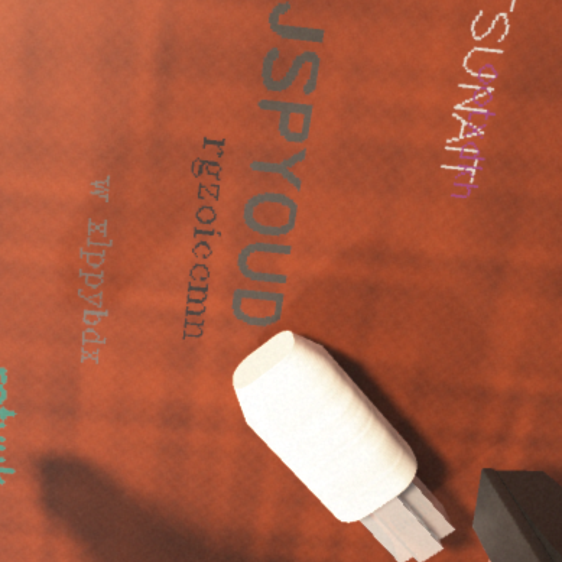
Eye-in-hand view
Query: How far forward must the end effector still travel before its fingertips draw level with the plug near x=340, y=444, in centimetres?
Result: 0.6 cm more.
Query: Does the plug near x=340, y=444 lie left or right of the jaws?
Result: Right.
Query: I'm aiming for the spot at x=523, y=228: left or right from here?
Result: My answer: right.
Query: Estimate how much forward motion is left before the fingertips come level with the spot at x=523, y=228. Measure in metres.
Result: Estimated 0.020 m.
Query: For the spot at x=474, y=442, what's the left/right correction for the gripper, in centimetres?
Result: Estimate: 4.8 cm to the right.
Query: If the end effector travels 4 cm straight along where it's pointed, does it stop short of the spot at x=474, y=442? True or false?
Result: false
